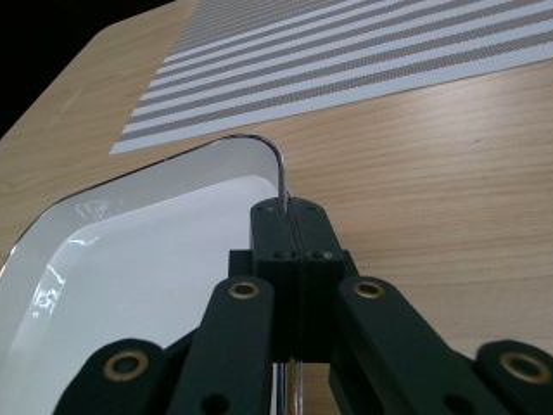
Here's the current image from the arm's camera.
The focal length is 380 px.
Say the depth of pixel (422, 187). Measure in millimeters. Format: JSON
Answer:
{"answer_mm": 168}
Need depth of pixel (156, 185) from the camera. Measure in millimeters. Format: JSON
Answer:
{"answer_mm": 193}
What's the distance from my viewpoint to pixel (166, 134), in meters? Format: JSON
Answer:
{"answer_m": 0.270}
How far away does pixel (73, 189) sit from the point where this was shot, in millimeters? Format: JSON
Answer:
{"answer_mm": 263}
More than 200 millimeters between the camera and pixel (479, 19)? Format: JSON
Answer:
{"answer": true}
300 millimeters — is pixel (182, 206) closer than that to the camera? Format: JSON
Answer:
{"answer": true}
